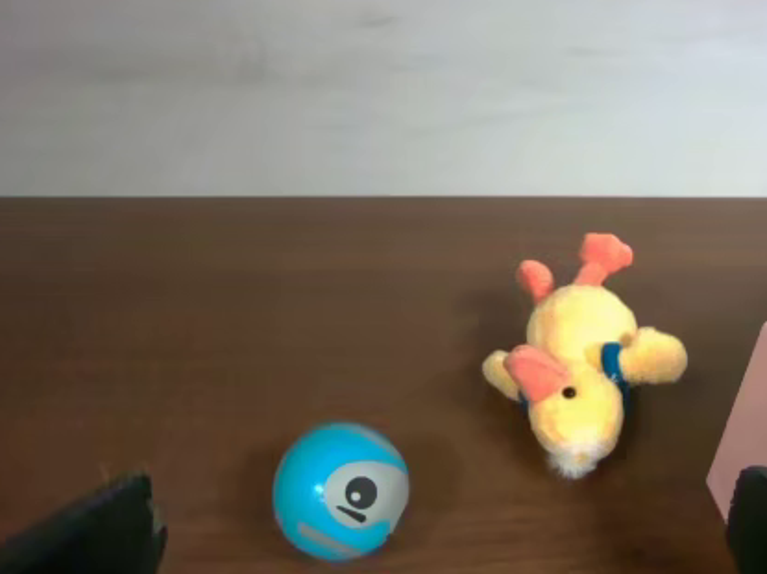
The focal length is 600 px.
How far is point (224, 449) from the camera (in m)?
0.324
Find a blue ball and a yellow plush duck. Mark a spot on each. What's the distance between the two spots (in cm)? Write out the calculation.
Blue ball: pixel (340, 484), depth ≈ 24.0 cm
Yellow plush duck: pixel (590, 355), depth ≈ 32.7 cm
Difference in the image plane ≈ 12.7 cm
Depth difference = 32.7 - 24.0 = 8.7 cm
Total distance = √(difference in the image plane² + depth difference²) = √(12.7² + 8.7²) = 15.4 cm
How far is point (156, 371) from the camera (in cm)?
37.8
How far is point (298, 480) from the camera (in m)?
0.242
